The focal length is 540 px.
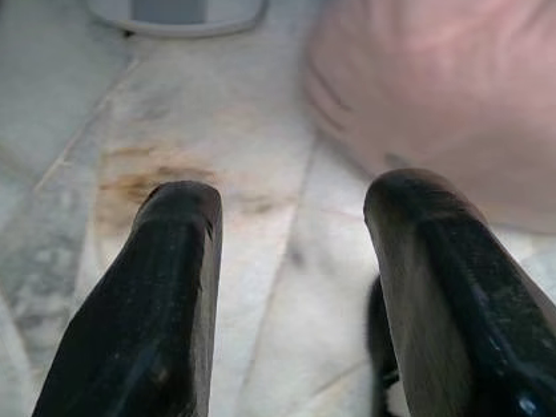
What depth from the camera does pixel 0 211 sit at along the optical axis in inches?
27.70

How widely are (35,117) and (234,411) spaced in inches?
18.05

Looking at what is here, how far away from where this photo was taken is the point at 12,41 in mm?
729

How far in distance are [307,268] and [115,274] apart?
0.592m

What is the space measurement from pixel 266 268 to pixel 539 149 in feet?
1.131

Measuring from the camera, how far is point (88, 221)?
69.0 centimetres

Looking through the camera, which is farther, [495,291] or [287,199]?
[287,199]

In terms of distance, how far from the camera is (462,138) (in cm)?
43.4

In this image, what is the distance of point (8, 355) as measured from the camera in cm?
69.0

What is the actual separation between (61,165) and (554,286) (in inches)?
24.43

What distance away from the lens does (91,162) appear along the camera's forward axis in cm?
69.5

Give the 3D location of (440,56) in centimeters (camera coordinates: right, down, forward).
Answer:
(11.7, -11.0, 38.2)

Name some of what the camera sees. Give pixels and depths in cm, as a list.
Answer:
- pink pillow [495, 63]: 37.3 cm

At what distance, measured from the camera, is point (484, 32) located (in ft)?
1.200

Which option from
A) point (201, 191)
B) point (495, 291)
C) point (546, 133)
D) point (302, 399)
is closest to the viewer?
point (495, 291)

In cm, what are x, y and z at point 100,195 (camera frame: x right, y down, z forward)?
(-22.9, -1.7, 69.1)

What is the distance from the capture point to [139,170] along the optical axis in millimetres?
687

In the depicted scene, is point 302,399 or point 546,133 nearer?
point 546,133
